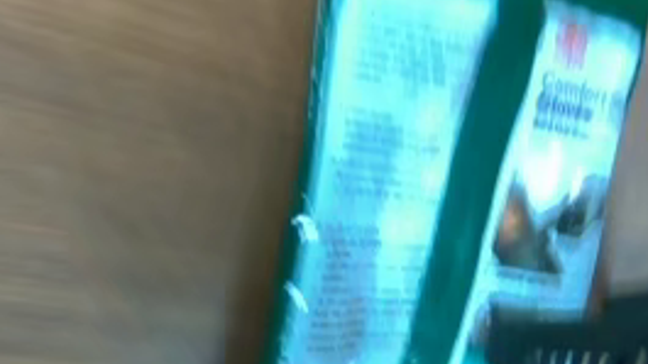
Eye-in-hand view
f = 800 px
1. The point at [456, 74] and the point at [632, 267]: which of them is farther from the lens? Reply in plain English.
The point at [632, 267], I'd say.
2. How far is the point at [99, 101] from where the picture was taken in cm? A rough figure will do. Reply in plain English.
Close to 20 cm.
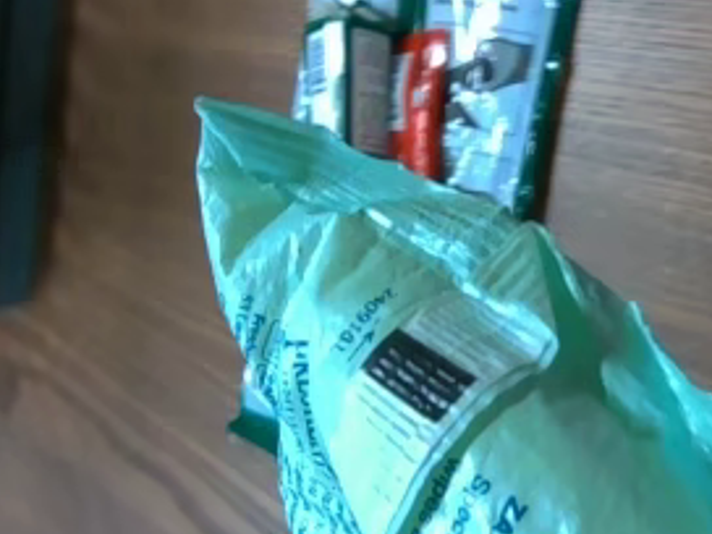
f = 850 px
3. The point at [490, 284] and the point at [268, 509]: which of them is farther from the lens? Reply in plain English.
The point at [268, 509], I'd say.
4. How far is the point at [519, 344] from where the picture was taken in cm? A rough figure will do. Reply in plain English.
Close to 9 cm.
